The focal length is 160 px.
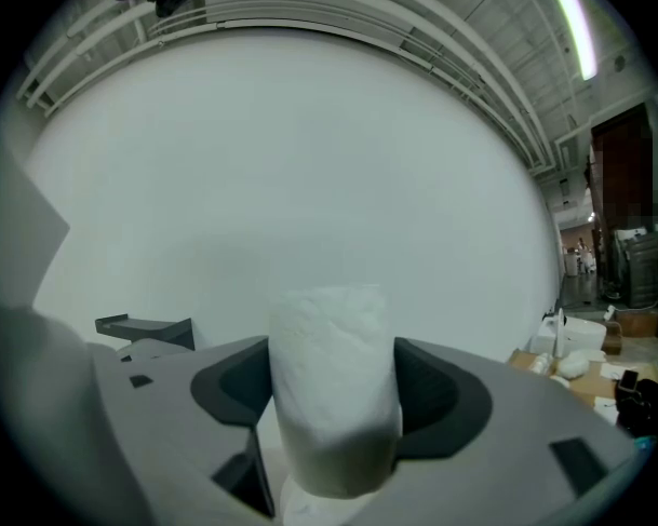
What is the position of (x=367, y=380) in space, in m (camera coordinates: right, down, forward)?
(0.018, 0.056, 0.067)

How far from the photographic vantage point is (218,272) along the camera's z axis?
0.256m

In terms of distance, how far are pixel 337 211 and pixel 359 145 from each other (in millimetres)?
212

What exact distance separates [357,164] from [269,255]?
11.34 inches

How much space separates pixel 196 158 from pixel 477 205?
2.884 feet

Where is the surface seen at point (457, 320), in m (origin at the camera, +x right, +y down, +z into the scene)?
(0.361, 0.165, 0.374)

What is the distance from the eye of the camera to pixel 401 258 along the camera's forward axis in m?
0.344

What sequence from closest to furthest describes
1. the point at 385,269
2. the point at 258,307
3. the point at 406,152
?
1. the point at 258,307
2. the point at 385,269
3. the point at 406,152

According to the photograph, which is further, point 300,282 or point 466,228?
point 466,228

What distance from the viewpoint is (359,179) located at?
343 mm

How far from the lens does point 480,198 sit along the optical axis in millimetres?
485

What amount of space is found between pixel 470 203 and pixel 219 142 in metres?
0.785

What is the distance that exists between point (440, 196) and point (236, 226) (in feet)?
1.781

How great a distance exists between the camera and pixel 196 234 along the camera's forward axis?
9.84 inches

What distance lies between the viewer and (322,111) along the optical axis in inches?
13.76

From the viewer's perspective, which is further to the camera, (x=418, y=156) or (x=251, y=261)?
(x=418, y=156)

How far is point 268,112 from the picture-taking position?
310mm

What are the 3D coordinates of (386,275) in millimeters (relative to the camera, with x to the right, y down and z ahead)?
(120, 28, 330)

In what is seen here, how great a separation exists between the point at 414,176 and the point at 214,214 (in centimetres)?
49.7

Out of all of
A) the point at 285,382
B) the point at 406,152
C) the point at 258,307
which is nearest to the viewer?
the point at 285,382

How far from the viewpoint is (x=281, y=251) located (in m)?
0.286

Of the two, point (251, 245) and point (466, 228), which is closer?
point (251, 245)

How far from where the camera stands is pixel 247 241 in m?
0.273
